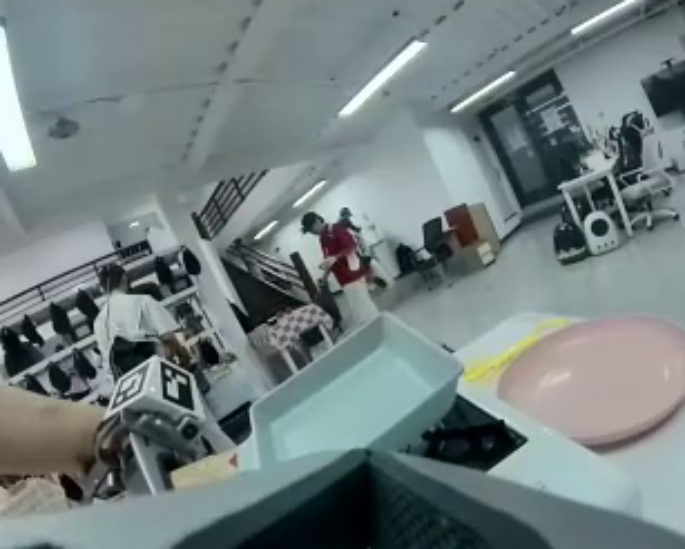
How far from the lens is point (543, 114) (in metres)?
4.40

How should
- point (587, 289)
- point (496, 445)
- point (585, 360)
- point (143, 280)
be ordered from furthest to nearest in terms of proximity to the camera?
point (143, 280) > point (587, 289) > point (585, 360) > point (496, 445)

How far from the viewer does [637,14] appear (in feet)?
10.17

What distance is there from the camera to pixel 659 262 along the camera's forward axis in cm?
188.4

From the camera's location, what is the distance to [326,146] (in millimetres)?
4752

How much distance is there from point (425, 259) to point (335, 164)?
77.01 inches

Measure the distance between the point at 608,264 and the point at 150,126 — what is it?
4.18 metres

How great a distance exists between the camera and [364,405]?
0.33 metres

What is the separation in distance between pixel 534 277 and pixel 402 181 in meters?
2.36

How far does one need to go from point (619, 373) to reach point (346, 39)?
3.40 meters

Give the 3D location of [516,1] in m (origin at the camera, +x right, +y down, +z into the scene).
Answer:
(1.825, -3.079, 2.870)

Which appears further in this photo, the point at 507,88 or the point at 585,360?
the point at 507,88

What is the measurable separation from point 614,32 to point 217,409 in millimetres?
6754

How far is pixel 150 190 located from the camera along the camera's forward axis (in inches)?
135.62

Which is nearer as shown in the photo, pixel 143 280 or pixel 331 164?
pixel 143 280

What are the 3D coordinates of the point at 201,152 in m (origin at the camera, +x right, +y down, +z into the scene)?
(-1.499, -1.283, 3.413)

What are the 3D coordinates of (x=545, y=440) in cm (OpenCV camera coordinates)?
(15.2, 12.7, 21.1)

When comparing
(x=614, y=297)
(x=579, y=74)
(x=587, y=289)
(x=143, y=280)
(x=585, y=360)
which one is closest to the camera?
(x=585, y=360)

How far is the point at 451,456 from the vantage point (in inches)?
10.06

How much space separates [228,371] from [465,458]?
2.37 meters

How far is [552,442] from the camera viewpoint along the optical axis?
0.21 metres

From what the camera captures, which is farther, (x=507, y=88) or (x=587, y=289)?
(x=507, y=88)

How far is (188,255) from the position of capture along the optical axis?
3098 millimetres
